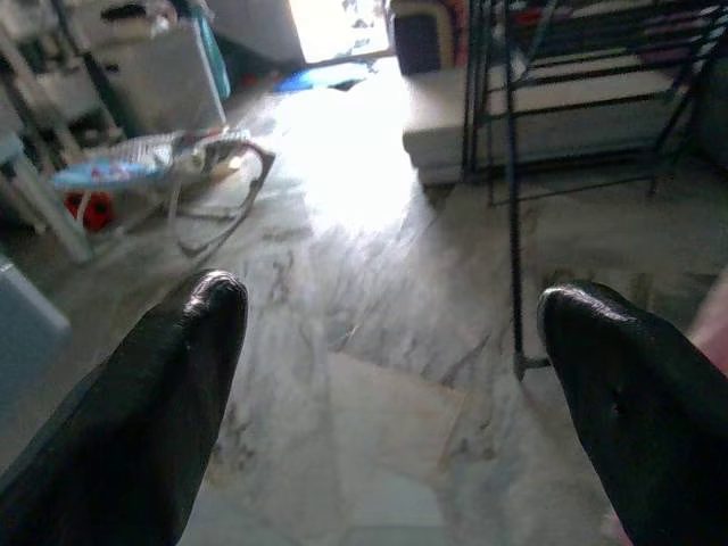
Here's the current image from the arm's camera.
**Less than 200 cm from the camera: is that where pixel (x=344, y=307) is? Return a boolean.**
True

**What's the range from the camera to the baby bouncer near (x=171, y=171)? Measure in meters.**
The depth is 1.321 m.

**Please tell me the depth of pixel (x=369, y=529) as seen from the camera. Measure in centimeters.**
Maybe 73.9 cm.

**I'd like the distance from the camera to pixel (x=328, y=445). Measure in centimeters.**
It's about 85.6 cm away.

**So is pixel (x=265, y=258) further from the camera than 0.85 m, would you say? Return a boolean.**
True

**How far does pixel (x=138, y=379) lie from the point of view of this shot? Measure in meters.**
Close to 0.060 m.

